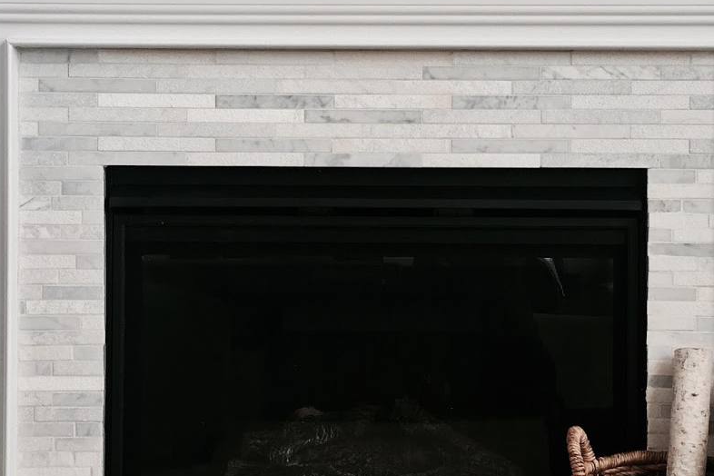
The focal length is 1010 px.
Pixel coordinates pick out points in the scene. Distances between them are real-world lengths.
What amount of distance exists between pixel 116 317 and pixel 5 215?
25 cm

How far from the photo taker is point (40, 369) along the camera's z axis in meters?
1.71

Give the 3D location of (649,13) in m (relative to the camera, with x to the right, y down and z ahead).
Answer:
(0.48, -0.37, 1.63)

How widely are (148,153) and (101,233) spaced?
16 cm

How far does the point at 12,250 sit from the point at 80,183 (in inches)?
6.2

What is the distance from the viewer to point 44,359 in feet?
5.62

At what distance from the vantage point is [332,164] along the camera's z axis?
66.9 inches

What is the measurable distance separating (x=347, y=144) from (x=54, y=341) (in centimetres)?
60

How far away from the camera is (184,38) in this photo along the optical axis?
168cm

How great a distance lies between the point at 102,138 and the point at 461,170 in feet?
2.00

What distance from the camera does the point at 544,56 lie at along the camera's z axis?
1686mm

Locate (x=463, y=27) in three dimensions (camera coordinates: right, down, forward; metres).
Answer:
(0.18, -0.35, 1.66)

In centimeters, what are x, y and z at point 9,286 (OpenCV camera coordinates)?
(-58, 8, 169)

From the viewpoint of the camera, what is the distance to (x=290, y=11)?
1.66 meters

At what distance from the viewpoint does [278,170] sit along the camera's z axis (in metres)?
1.71

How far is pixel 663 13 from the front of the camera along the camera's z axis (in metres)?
1.63

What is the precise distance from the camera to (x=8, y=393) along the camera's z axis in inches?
66.7

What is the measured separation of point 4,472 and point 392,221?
30.7 inches
